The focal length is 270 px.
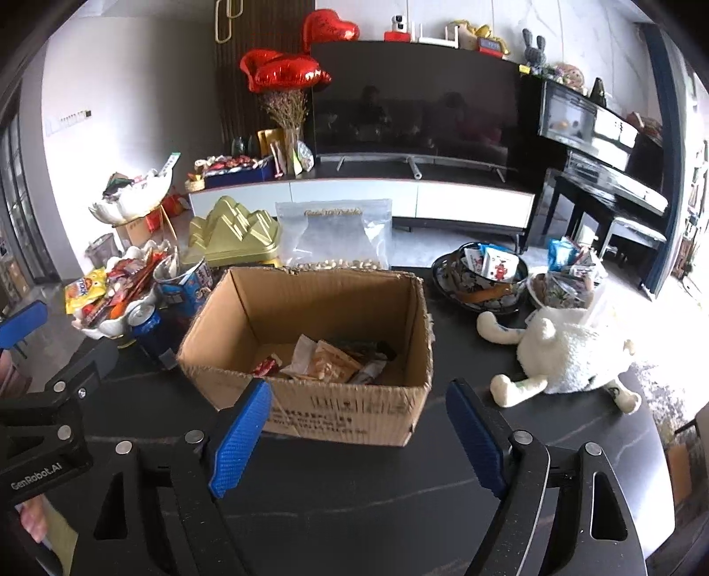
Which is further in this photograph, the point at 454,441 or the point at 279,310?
the point at 279,310

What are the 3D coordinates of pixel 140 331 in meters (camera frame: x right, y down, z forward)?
(-0.322, 0.039, 0.307)

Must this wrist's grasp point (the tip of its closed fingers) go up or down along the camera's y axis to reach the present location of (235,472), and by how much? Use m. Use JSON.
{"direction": "down", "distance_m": 0.023}

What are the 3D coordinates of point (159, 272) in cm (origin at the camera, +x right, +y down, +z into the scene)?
(-33.6, -5.5, 36.9)

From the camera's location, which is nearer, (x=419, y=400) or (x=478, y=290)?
(x=419, y=400)

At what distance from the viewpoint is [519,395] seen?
31.4 centimetres

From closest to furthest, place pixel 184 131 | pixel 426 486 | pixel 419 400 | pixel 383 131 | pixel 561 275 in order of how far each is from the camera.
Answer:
pixel 419 400, pixel 426 486, pixel 561 275, pixel 383 131, pixel 184 131

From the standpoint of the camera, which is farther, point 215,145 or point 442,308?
point 215,145

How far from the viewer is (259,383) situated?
0.364 feet

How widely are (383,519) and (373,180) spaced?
4.272ft

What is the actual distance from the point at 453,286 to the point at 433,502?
373 mm

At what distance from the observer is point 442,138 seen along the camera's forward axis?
4.273 ft

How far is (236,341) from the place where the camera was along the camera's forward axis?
34.1 centimetres

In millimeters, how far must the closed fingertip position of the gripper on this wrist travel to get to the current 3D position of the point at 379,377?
240

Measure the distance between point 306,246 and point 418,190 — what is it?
978mm

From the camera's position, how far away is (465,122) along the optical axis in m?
1.215

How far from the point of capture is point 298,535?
0.215 m

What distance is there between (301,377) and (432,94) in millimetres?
1545

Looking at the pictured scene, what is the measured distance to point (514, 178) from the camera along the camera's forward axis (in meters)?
1.347

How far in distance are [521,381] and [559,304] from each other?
213 mm

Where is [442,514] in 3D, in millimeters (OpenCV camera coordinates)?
(95, 236, 230)

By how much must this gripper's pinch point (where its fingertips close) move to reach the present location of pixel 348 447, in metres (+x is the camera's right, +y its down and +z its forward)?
(-0.014, 0.137, 0.172)

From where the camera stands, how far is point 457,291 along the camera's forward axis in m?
0.477

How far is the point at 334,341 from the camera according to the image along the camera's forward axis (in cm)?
39.0

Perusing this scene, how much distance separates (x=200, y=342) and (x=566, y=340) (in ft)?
1.508

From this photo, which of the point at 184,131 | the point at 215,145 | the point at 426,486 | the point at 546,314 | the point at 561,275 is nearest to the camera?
the point at 426,486

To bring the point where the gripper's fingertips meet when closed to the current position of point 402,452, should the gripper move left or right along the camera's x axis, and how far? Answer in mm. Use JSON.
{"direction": "right", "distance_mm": 51}
